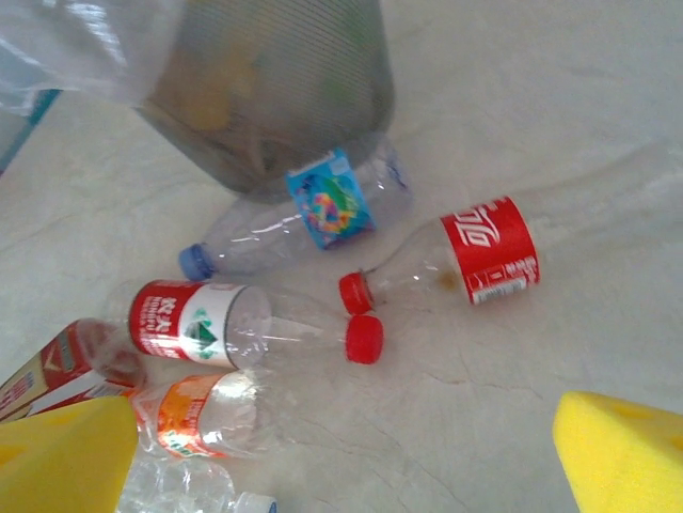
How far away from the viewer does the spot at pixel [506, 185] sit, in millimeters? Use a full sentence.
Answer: The camera is separated from the spot at pixel [506, 185] by 334 mm.
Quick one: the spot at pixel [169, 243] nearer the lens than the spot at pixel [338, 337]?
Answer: No
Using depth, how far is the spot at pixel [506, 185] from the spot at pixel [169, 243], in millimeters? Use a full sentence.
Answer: The Euclidean distance from the spot at pixel [506, 185] to the spot at pixel [169, 243] measures 321 mm.
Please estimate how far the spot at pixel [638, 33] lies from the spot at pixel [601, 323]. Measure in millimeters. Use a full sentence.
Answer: The distance from the spot at pixel [638, 33] to the spot at pixel [601, 323] is 260 mm.
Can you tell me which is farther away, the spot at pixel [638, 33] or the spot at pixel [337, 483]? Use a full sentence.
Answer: Of the spot at pixel [638, 33] and the spot at pixel [337, 483], the one sitting further away is the spot at pixel [638, 33].
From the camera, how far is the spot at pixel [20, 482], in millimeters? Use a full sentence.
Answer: From the viewpoint of this photo, the spot at pixel [20, 482] is 62 mm away.
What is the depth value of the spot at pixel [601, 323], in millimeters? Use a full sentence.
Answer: Along the camera's viewing axis, the spot at pixel [601, 323] is 272 mm out.
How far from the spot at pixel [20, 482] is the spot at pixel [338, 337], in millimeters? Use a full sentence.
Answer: Measured in 3D, the distance from the spot at pixel [338, 337] to the spot at pixel [20, 482] is 235 mm.
